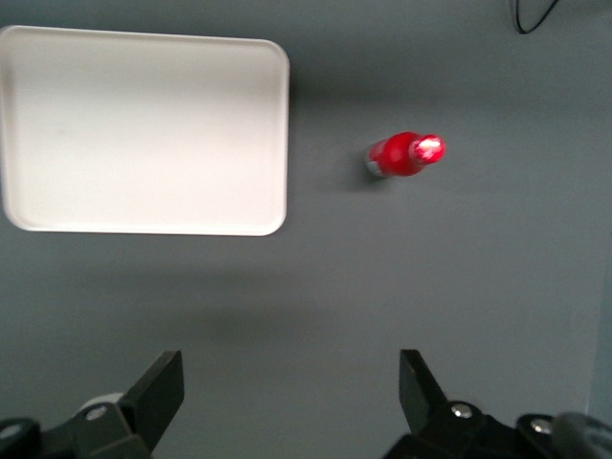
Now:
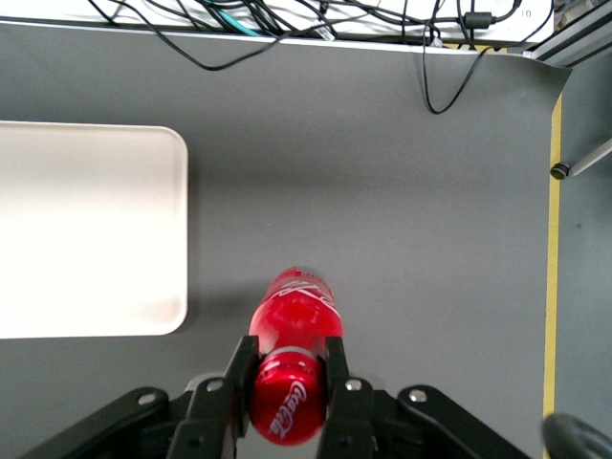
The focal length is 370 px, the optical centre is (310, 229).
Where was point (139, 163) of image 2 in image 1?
[242, 75]
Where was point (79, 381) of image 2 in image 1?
[189, 274]
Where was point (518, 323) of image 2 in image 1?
[583, 241]
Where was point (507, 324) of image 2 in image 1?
[572, 241]
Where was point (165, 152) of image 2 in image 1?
[267, 66]
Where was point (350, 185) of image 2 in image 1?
[436, 102]
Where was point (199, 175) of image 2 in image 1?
[297, 89]
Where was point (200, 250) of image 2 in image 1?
[296, 160]
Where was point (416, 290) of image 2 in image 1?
[491, 205]
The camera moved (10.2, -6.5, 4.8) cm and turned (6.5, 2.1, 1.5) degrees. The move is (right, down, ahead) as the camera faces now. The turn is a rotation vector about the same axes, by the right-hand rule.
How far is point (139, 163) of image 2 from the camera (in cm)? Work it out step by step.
In image 1: (242, 75)
Lens distortion: small
With the camera's turn undone = (242, 75) rotated by (-6.5, -2.1, -1.5) degrees = (227, 123)
Shift in x = 227 - 139 = 88 px
Pixels from centre = 227 - 310 = -83 px
Depth = (focal length × move right - pixels from centre × move ahead) / shift = (370 × 10.2 - (-83) × 4.8) / 88 = (3774 - (-398.4)) / 88 = 4172.4 / 88 = 47.4 cm
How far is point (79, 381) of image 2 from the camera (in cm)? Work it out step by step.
In image 1: (189, 274)
Lens distortion: small
With the camera's turn undone = (189, 274) rotated by (-6.5, -2.1, -1.5) degrees = (173, 322)
Shift in x = 173 - 79 = 94 px
Pixels from centre = 173 - 310 = -137 px
Depth = (focal length × move right - pixels from centre × move ahead) / shift = (370 × 10.2 - (-137) × 4.8) / 94 = (3774 - (-657.6)) / 94 = 4431.6 / 94 = 47.1 cm
